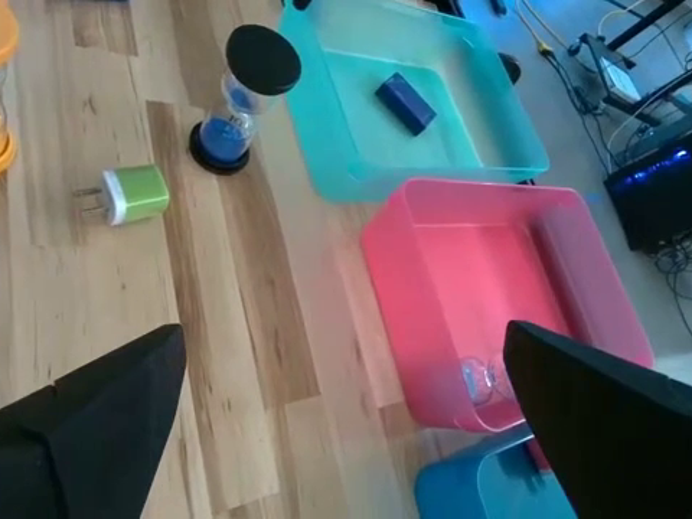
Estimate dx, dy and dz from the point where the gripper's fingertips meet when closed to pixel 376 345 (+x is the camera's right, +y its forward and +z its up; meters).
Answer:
(0.021, 0.258, -0.048)

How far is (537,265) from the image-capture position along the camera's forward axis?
1.730ft

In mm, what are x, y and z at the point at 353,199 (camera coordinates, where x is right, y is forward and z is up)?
(6, 401, 51)

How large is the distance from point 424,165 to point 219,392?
315 mm

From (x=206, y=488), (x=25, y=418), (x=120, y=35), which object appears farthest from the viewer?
(x=120, y=35)

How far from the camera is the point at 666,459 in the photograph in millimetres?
69

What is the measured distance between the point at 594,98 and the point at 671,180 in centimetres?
88.4

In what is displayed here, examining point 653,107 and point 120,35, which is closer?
point 120,35

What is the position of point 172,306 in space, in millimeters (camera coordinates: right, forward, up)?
(-110, 288, -30)

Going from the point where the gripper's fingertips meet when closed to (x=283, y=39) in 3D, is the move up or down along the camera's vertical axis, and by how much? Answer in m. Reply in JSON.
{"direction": "up", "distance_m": 0.154}

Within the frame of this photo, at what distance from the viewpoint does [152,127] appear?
32.7 cm

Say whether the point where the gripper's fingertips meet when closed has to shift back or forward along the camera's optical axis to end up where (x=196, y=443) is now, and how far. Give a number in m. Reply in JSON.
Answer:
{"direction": "forward", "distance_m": 0.156}

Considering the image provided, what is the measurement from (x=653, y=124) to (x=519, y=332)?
4011 mm

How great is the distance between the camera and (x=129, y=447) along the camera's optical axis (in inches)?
3.00

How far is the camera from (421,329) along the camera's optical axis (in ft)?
1.12

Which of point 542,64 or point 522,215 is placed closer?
point 522,215

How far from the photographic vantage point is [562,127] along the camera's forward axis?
9.488 feet

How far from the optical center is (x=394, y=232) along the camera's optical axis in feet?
1.18

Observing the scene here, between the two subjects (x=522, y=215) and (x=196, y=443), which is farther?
(x=522, y=215)

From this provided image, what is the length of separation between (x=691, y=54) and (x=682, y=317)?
2320 millimetres

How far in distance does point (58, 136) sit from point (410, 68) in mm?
391

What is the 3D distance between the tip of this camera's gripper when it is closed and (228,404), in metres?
0.20

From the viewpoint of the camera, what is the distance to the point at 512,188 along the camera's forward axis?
1.443ft

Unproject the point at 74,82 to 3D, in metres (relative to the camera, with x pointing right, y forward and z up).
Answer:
(-0.187, 0.305, 0.122)

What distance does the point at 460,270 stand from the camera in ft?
1.50

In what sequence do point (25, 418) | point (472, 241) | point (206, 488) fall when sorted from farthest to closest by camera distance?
point (472, 241) → point (206, 488) → point (25, 418)

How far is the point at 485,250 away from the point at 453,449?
0.675 feet
